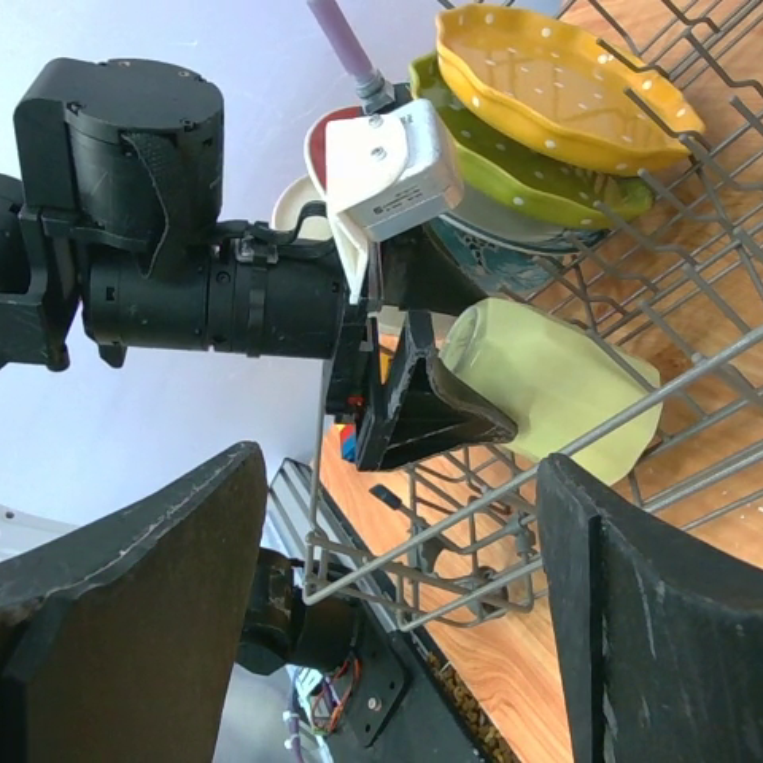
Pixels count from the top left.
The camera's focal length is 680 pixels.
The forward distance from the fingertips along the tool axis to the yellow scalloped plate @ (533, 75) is 36.9 cm.
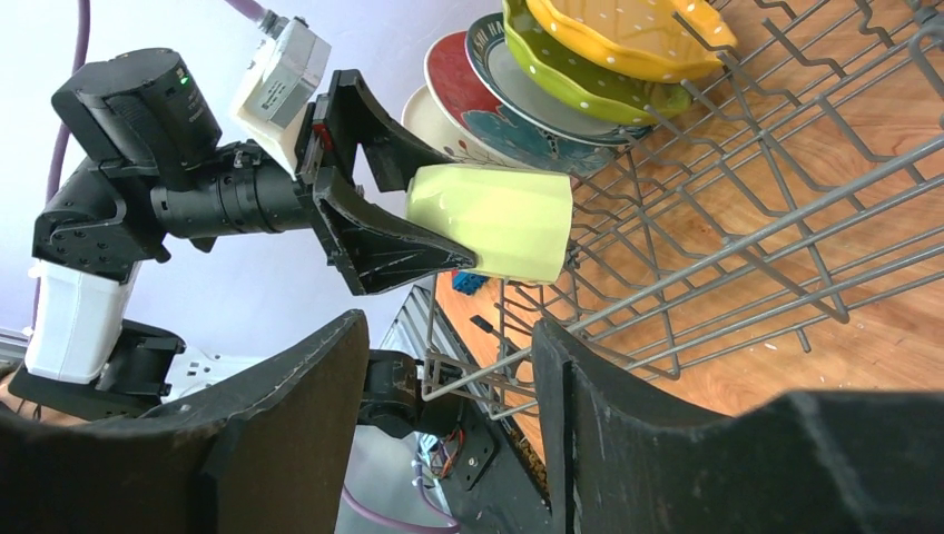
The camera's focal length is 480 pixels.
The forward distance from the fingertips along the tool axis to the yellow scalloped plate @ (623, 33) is 30.9 cm.
